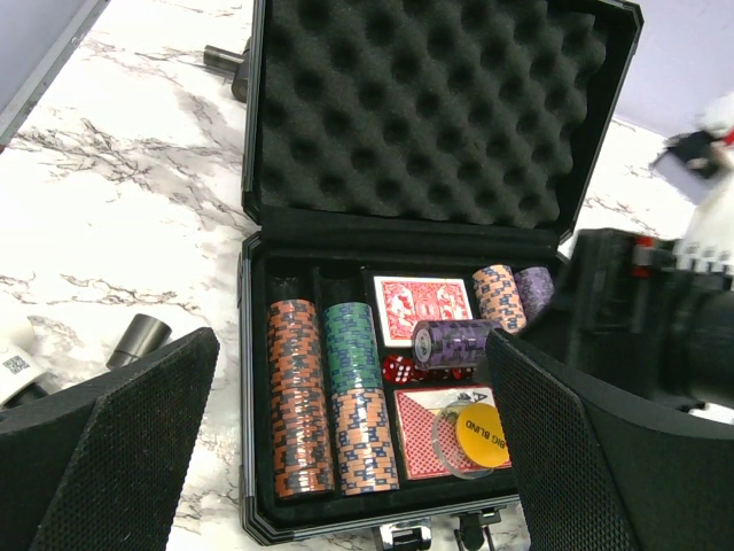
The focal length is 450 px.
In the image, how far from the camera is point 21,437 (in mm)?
66

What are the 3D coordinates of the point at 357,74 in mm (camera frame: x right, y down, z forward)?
(-11, -160, 346)

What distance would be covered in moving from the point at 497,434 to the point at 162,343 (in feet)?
0.845

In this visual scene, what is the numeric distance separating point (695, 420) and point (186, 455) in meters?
0.120

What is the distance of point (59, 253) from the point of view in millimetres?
341

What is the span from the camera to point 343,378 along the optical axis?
0.325 m

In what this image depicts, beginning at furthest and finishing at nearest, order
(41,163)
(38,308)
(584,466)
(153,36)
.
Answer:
(153,36), (41,163), (38,308), (584,466)

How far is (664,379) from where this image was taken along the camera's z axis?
21.7 centimetres

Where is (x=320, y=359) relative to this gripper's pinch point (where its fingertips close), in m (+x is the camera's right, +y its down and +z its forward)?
(-0.030, 0.039, 0.180)

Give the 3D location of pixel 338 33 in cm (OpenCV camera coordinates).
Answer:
(-2.4, -18.3, 33.1)

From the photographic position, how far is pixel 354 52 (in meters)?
0.340

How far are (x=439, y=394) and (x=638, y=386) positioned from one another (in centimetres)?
16.5

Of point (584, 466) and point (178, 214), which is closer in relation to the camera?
point (584, 466)

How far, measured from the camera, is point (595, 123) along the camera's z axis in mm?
417

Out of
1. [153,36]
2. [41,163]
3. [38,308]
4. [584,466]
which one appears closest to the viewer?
[584,466]

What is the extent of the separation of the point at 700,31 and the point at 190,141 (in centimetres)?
69.6

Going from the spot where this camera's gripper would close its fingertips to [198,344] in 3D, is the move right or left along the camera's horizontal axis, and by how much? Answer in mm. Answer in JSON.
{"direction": "left", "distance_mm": 45}

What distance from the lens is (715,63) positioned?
66.1 cm

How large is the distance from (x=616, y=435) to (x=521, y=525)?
0.340 metres

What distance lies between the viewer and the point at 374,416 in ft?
1.027

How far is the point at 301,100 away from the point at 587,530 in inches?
12.96

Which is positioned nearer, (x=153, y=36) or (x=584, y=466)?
(x=584, y=466)

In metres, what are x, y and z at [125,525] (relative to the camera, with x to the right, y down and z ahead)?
(-0.052, 0.051, 0.093)

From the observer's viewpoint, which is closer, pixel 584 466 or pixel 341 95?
pixel 584 466

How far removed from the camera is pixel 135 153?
40.5 centimetres

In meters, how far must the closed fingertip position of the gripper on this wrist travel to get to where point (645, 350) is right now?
0.156

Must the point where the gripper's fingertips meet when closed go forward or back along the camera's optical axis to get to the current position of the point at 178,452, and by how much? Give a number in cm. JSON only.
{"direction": "back", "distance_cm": 3.0}
